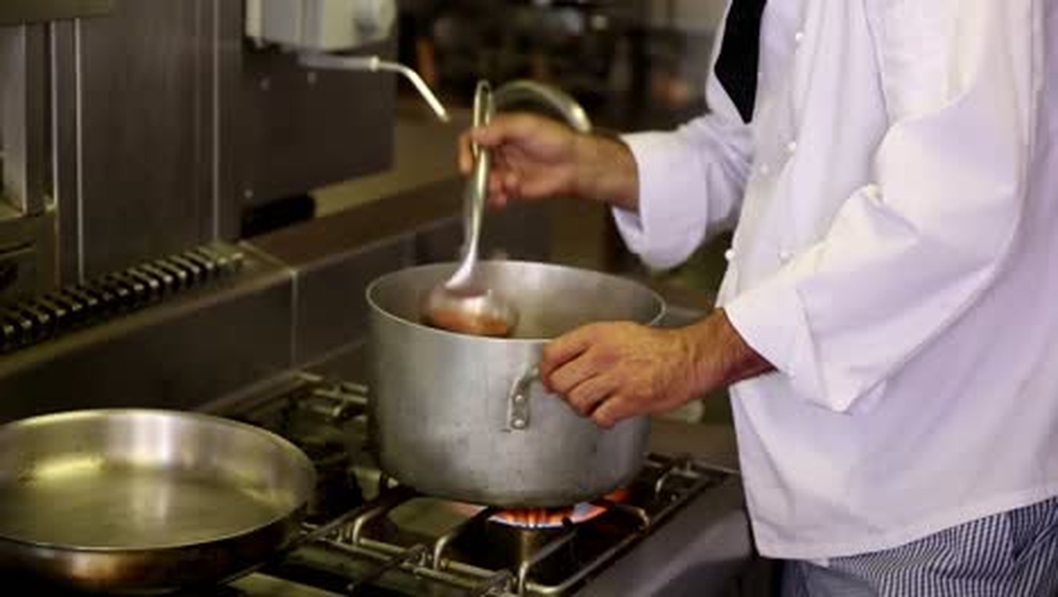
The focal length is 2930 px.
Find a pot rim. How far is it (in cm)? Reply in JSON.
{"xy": [500, 340], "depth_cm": 267.2}
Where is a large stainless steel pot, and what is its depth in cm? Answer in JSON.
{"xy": [498, 390], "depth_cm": 269.1}
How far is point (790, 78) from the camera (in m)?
2.836
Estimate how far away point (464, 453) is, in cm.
272.8
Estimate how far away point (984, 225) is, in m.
2.628
